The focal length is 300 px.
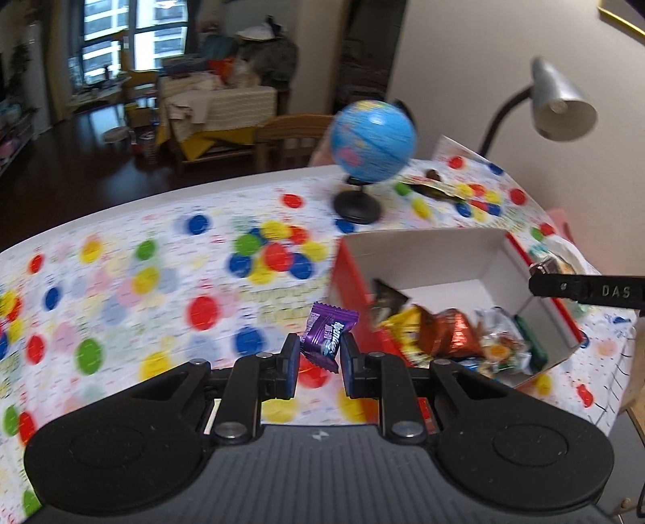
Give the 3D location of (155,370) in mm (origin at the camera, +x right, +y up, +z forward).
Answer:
(-187, -116, 293)

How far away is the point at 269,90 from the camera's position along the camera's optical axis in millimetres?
1701

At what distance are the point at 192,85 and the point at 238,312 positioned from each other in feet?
7.09

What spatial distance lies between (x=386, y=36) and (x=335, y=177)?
433.2 cm

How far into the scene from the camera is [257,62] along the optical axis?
164.3cm

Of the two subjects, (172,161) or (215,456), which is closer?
(215,456)

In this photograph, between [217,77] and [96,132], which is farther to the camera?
[96,132]

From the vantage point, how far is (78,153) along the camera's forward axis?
2100mm

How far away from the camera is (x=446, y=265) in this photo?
41.8 centimetres

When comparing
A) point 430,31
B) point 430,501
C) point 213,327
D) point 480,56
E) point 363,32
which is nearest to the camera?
point 430,501

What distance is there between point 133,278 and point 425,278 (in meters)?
0.43

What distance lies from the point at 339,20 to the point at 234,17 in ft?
6.18

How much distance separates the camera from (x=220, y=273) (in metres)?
0.40

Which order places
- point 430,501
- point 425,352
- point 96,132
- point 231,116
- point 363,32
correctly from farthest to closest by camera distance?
point 363,32, point 96,132, point 231,116, point 425,352, point 430,501

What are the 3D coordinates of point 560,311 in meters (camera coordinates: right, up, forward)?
(0.320, -0.057, 0.305)

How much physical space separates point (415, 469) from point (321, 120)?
0.95m

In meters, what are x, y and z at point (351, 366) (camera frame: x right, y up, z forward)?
(0.011, -0.036, 0.106)

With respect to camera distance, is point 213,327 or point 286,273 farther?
point 286,273

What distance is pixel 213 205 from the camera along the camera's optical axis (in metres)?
0.51

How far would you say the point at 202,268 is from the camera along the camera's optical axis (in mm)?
408

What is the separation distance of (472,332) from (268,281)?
0.28 meters

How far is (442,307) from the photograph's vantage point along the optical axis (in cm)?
41.5

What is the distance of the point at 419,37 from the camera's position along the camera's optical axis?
0.85 metres
